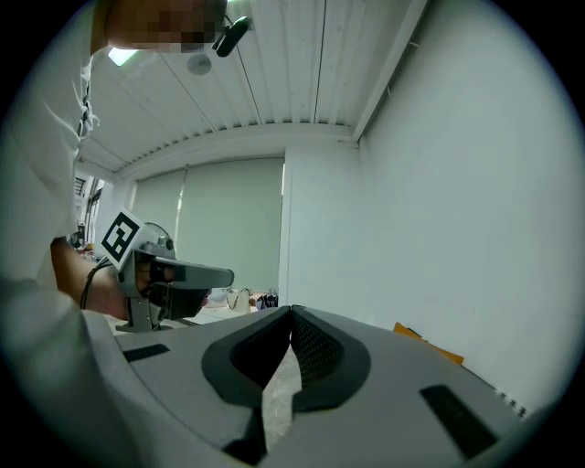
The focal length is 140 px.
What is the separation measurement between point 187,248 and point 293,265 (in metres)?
1.566

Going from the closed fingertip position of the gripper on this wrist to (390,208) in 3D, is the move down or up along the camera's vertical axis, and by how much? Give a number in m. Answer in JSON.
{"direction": "up", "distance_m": 0.331}

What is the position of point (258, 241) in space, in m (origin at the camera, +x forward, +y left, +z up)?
(1.703, 0.451, -0.057)

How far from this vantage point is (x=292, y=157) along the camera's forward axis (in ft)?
5.583

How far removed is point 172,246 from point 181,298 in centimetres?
8.6

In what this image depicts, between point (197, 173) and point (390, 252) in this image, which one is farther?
point (197, 173)

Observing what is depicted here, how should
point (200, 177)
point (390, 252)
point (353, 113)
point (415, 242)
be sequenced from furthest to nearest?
point (200, 177) > point (353, 113) > point (390, 252) > point (415, 242)

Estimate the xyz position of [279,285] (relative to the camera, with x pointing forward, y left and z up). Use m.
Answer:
(1.471, 0.163, -0.536)

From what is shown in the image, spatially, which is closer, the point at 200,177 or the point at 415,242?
the point at 415,242

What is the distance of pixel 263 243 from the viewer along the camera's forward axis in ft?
5.569

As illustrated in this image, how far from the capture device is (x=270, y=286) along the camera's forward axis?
161.8 centimetres

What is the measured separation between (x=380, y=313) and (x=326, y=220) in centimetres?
114.1

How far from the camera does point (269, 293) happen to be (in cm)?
153.3

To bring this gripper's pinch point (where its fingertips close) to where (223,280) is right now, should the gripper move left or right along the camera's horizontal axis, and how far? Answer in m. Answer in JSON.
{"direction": "left", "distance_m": 0.078}

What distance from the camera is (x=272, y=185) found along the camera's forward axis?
5.926 ft

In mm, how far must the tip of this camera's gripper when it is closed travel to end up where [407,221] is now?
1267

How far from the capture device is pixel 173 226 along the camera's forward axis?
1772 millimetres

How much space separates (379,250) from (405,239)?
0.385m

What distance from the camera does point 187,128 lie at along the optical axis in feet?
4.819

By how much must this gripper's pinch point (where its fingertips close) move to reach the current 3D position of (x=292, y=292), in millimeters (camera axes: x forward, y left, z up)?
(1353, 4, -563)

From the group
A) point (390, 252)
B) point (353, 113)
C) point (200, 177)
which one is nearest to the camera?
point (390, 252)

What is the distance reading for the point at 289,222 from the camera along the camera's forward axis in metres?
1.579

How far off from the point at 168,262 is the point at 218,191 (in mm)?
2080

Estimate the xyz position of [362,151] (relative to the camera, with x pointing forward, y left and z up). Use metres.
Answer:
(1.634, -0.960, 1.208)

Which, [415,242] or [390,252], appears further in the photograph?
[390,252]

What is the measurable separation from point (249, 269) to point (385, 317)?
5.191 feet

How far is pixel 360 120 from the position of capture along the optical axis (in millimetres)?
1340
